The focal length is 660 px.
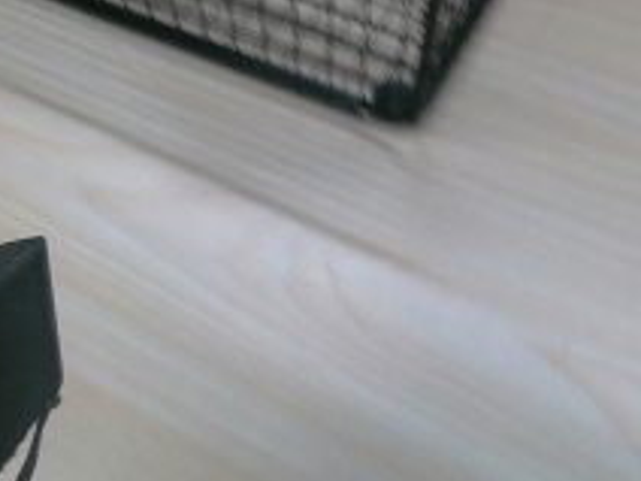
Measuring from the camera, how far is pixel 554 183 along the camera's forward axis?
22.7 cm

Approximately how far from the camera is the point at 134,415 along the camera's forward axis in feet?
0.62

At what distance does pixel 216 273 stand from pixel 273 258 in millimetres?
19

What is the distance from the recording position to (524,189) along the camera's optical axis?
22.6cm

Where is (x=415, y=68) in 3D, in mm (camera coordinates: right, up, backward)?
(34, 61, -231)

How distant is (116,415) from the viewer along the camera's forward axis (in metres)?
0.19

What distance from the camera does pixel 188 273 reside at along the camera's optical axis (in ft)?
0.69

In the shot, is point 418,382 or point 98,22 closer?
point 418,382

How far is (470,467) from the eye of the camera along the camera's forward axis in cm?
18.0

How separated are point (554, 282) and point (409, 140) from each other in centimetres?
7.1

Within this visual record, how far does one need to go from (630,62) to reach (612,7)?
3.2 centimetres

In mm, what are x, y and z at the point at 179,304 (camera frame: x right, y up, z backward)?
(-44, -20, -206)

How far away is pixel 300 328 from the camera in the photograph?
0.660ft

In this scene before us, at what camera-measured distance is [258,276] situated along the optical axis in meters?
0.21

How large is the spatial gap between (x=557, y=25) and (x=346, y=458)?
0.633 ft

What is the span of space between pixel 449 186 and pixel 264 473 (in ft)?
0.37

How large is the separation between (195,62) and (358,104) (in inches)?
2.74

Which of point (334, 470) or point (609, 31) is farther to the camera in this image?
point (609, 31)

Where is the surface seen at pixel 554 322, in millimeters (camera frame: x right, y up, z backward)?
(71, -25, -201)

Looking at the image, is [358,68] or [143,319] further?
[358,68]

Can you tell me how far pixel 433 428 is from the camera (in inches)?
7.30
